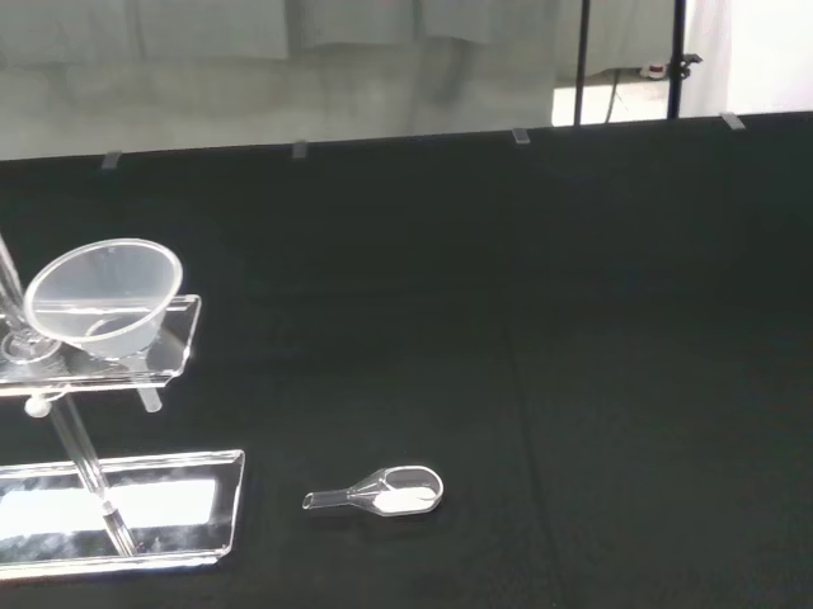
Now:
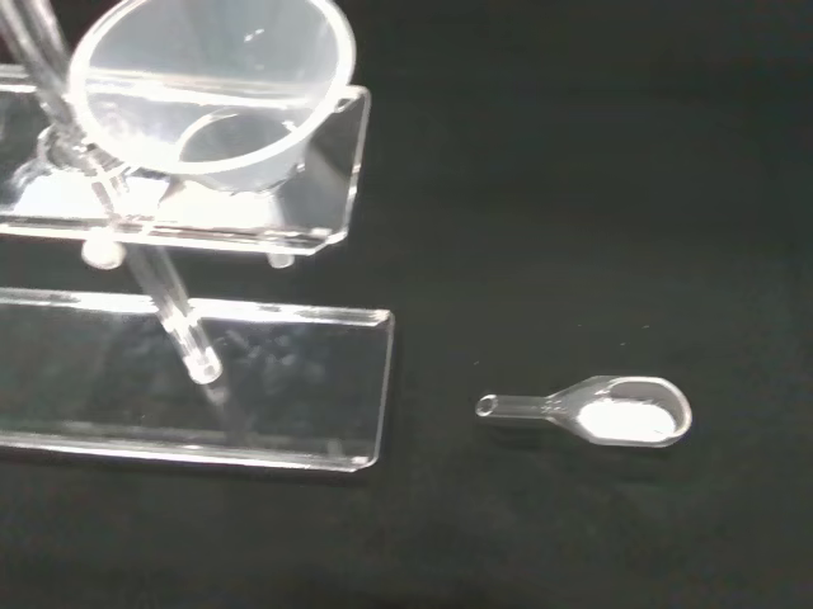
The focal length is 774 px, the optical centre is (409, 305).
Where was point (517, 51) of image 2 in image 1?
[333, 273]
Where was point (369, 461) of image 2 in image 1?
[225, 550]
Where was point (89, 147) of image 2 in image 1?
[31, 343]
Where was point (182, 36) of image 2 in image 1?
[87, 277]
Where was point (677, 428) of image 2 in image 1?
[436, 496]
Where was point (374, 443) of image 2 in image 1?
[229, 537]
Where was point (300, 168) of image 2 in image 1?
[158, 341]
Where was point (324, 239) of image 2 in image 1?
[170, 375]
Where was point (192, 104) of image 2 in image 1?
[94, 314]
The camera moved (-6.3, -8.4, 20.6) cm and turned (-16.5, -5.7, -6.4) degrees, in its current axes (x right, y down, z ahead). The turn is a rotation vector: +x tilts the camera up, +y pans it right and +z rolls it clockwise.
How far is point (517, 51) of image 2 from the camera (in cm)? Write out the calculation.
Match in image 1: (333, 273)
Lens distortion: small
With the camera's turn undone = (333, 273) rotated by (16.5, 5.7, 6.4) degrees = (426, 37)
Shift in x = 426 - 517 = -91 px
Pixels from centre = 426 - 409 = 17 px
Depth = (focal length · move right - pixels from centre · move ahead) / shift = (774 · (-6.3) - 17 · 20.6) / (-91) = (-4876.2 - 350.2) / (-91) = -5226.4 / (-91) = 57.4 cm
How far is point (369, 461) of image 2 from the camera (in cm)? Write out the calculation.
Match in image 1: (225, 550)
Lens distortion: small
With the camera's turn undone = (225, 550) rotated by (16.5, 5.7, 6.4) degrees = (299, 301)
Shift in y = 301 - 461 = -160 px
Pixels from centre = 301 - 305 = -4 px
Depth = (focal length · move down - pixels from centre · move ahead) / shift = (774 · (-8.4) - (-4) · 20.6) / (-160) = (-6501.6 - (-82.4)) / (-160) = -6419.2 / (-160) = 40.1 cm
